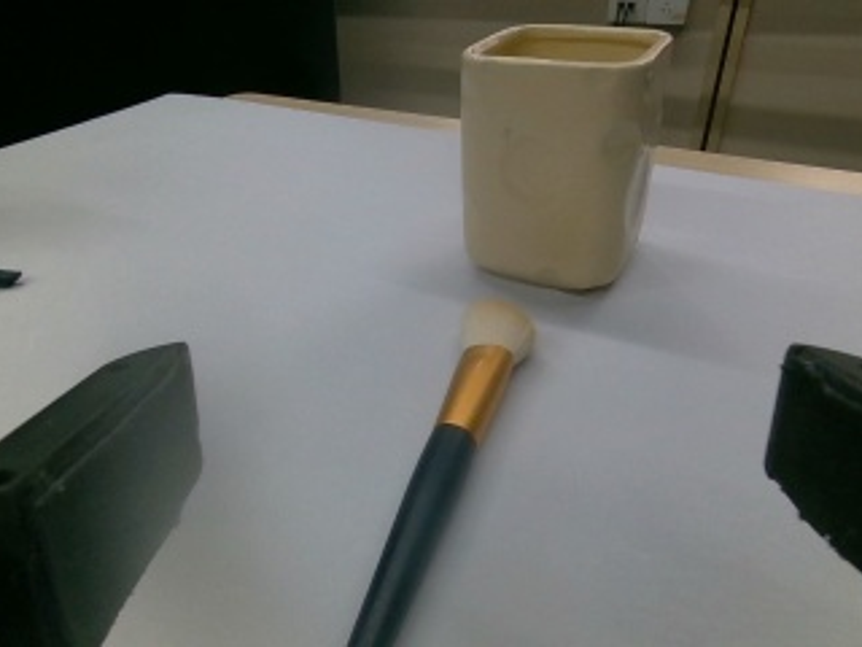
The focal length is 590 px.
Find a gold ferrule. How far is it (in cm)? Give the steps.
Pixel: (480, 373)
Endpoints: (454, 380), (499, 399)
Size in pixels = √((499 - 454)² + (399 - 380)²) = 49 px
Real size ≈ 1.8 cm
Distance = focal length · real size / size in pixels = 590 · 1.8 / 49 = 21.7 cm
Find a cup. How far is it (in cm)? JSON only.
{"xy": [561, 87], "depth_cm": 23.4}
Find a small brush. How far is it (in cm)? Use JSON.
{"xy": [496, 324], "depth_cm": 24.3}
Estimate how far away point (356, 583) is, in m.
0.17
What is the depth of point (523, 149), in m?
0.26
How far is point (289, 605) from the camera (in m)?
0.17
